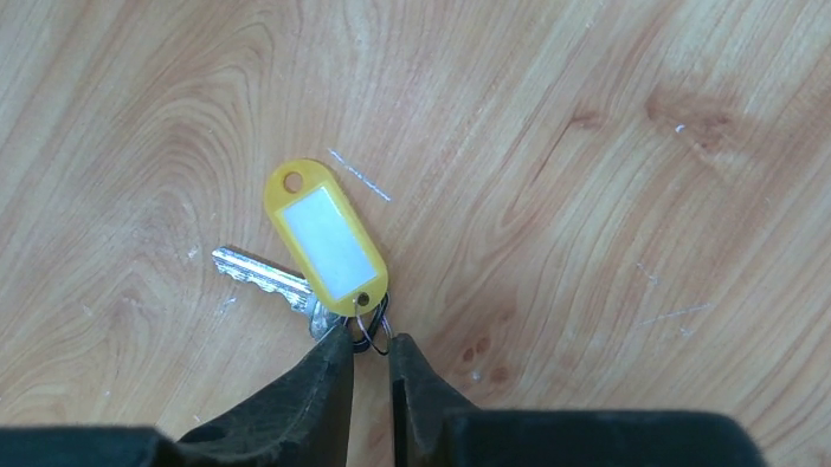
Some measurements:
Judging by the image, how wide do you think the yellow-tagged key is? Around 2.2 cm.
Can you estimate how long the yellow-tagged key is? Around 4.9 cm.
Report the depth value at the yellow-tagged key. Around 14.6 cm.
